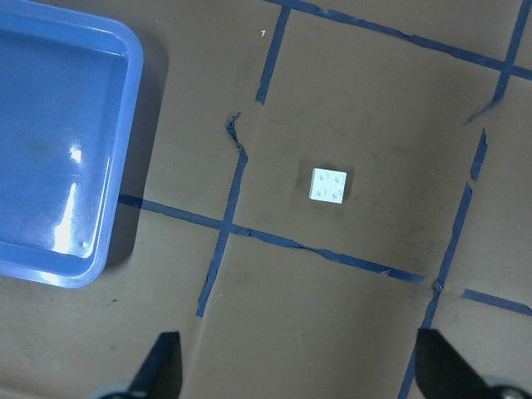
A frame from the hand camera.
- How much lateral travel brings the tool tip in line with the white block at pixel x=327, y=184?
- right 47mm
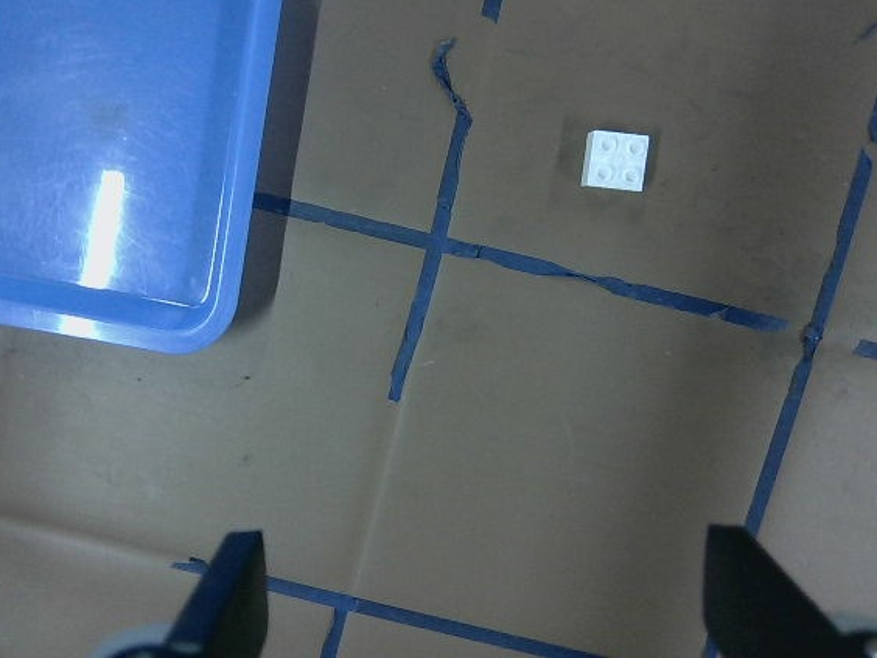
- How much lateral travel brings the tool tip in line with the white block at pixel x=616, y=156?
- right 94mm
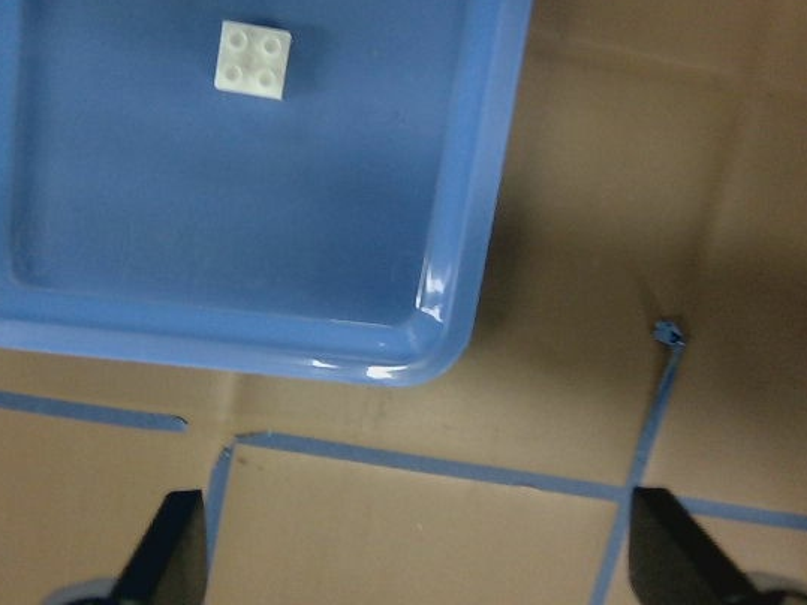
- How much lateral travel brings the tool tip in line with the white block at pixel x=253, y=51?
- left 70mm
